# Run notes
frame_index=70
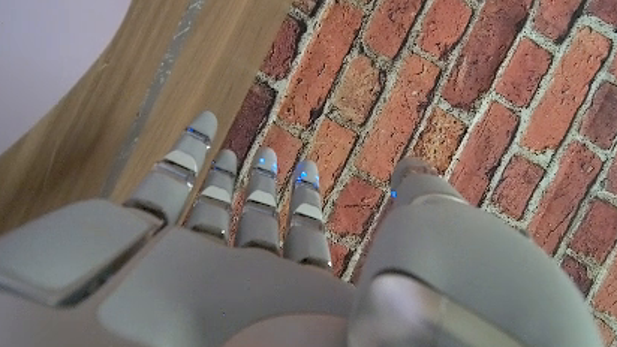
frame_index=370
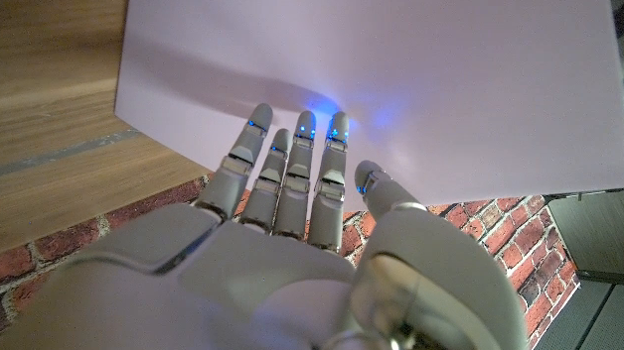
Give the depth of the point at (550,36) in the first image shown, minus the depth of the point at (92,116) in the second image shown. 10.9 inches.
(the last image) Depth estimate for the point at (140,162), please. ~12.6 inches.
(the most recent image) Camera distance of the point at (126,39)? ~6.3 inches.
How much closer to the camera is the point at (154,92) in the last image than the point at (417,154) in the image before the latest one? 11.7 inches.
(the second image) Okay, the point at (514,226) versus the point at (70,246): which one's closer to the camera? The point at (70,246).
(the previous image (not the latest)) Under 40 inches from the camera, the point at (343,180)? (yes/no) Yes.
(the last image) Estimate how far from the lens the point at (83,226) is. ~16.5 inches.
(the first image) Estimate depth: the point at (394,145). ~19.5 inches.
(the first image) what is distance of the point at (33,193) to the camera ~6.8 inches.
